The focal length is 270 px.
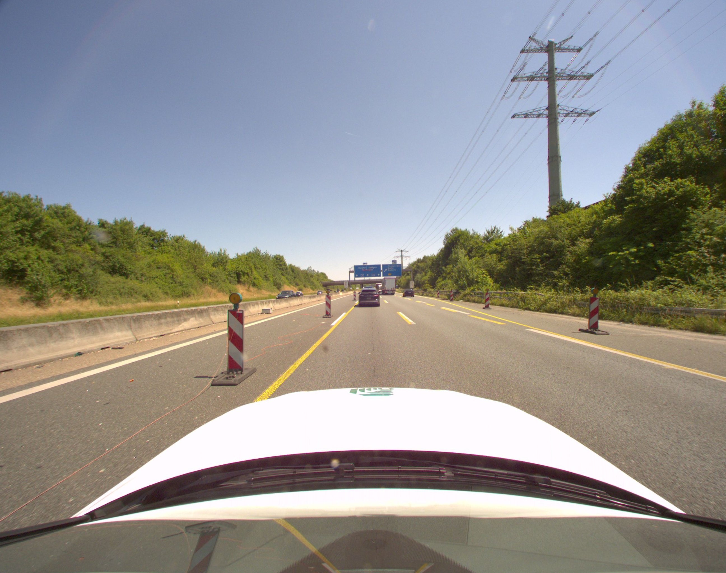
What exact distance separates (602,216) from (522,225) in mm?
13692

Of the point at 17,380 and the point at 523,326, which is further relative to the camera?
the point at 523,326

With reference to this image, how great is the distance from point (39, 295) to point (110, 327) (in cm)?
2525

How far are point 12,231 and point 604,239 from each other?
156 feet

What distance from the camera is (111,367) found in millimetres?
5445

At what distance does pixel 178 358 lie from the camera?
6.11 meters

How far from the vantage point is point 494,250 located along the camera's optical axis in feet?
127

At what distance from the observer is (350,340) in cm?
787

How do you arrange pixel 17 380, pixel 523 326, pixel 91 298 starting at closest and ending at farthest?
pixel 17 380 < pixel 523 326 < pixel 91 298

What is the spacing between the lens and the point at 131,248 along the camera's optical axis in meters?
40.7

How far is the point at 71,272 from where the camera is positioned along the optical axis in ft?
91.1

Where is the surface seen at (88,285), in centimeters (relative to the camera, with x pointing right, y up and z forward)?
(-2852, -4, 2769)

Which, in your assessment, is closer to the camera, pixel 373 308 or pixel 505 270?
pixel 373 308

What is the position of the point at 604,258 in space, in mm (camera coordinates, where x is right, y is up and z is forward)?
(14486, 1586, 16620)

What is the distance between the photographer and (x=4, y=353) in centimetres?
541

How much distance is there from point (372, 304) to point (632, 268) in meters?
16.2

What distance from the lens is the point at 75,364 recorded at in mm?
5771

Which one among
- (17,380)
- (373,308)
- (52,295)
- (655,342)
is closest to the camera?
(17,380)

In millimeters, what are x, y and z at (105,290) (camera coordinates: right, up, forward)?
(-28443, -568, 29447)

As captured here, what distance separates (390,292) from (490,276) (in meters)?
32.3

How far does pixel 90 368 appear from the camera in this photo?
538cm

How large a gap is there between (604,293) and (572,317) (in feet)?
7.00

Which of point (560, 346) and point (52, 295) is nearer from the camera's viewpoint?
point (560, 346)
